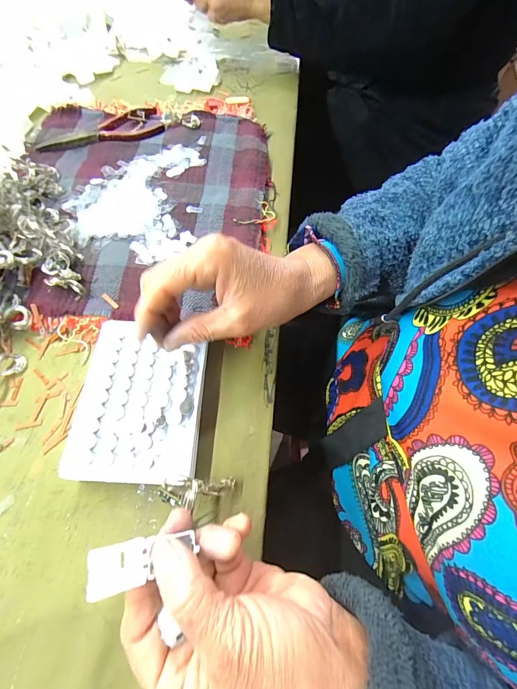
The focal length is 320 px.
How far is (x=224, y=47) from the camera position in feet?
1.851

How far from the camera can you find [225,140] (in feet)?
1.354

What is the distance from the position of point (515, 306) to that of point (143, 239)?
317 millimetres

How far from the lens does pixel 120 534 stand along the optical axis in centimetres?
23.6

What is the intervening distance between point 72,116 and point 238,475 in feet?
1.642

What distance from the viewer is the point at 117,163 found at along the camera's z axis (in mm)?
391

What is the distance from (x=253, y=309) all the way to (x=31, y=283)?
23.9 centimetres

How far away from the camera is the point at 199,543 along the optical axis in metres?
0.176

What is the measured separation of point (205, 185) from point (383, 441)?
33.2 cm

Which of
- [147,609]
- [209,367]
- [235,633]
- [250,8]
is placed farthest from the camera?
[250,8]

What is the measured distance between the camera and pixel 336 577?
0.674 ft

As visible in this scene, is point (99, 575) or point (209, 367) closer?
point (99, 575)

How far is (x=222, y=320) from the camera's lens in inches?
8.74

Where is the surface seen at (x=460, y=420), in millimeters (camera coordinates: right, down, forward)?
(126, 47, 203)

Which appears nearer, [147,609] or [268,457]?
[147,609]

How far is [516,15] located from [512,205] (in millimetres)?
686

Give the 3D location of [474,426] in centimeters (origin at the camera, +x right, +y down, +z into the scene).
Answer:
(13.0, 4.9, 19.5)

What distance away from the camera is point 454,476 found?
0.678ft

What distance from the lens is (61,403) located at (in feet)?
0.919

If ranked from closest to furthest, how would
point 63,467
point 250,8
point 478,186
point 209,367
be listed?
point 478,186 → point 63,467 → point 209,367 → point 250,8

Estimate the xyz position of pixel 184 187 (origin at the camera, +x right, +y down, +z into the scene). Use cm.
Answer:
(-8.5, -18.1, 37.4)

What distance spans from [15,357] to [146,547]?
8.96 inches
